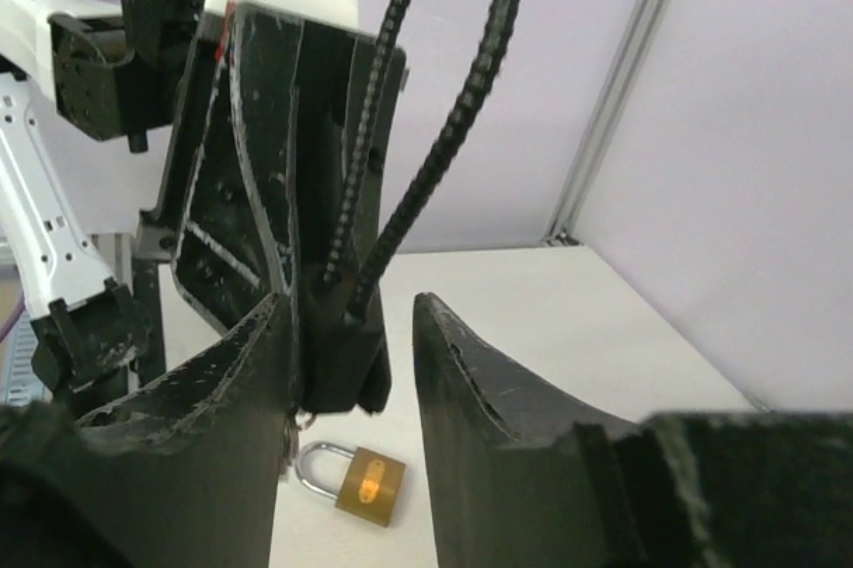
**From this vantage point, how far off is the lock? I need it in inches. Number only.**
21.3

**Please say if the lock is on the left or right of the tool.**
right

